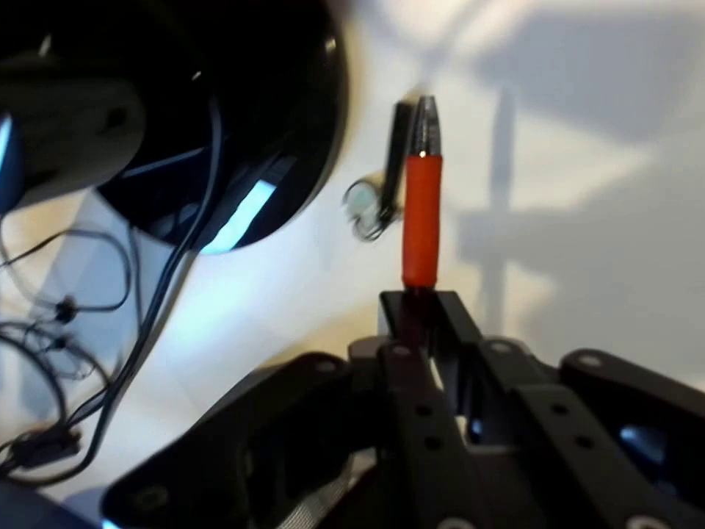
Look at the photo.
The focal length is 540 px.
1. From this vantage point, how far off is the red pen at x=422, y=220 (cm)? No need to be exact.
17 cm.
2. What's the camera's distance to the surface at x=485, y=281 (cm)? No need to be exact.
32 cm.
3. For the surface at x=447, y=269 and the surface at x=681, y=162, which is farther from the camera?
The surface at x=447, y=269.
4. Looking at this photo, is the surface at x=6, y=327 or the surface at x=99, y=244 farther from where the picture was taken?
The surface at x=6, y=327.
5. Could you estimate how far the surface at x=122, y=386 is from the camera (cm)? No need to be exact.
45 cm.
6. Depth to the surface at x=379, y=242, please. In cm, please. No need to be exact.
34 cm.
